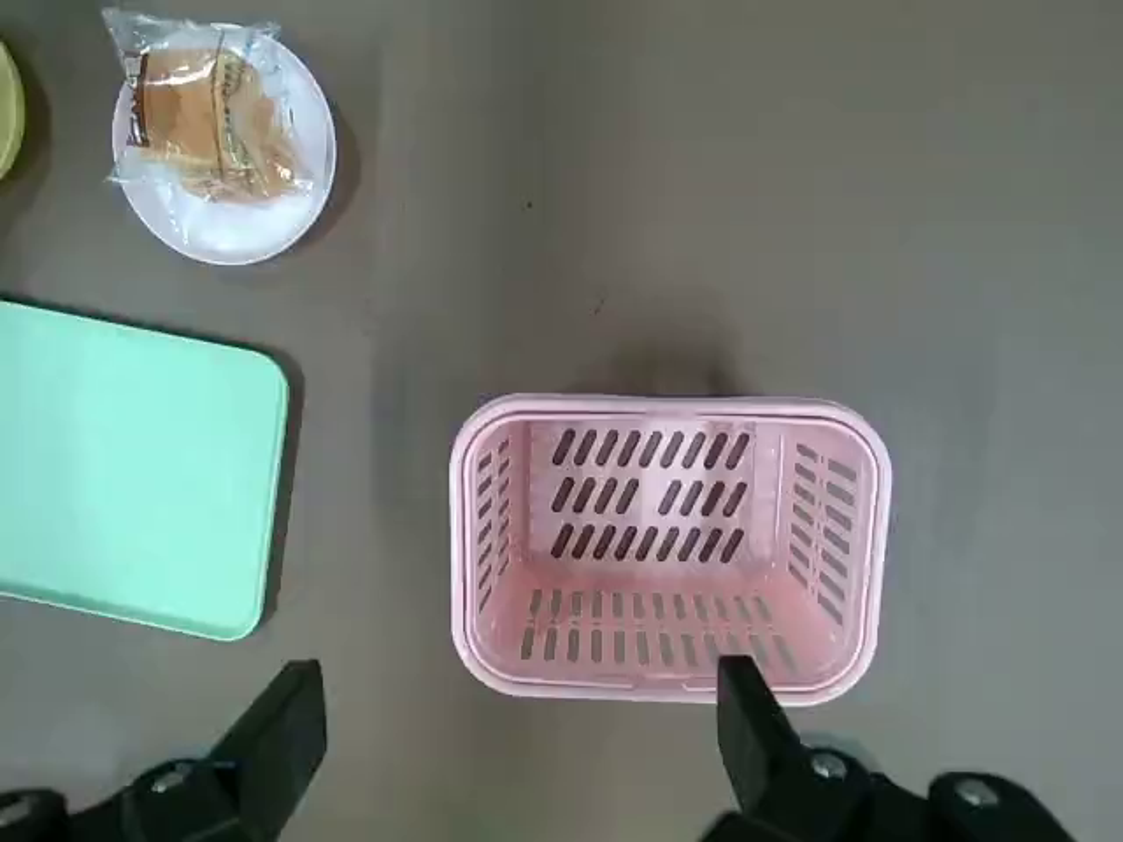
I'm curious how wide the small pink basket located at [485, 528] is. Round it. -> In reality, the small pink basket located at [485, 528] is 28 cm wide.
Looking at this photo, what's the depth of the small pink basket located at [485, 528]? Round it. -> The camera sees the small pink basket located at [485, 528] at a depth of 48 cm.
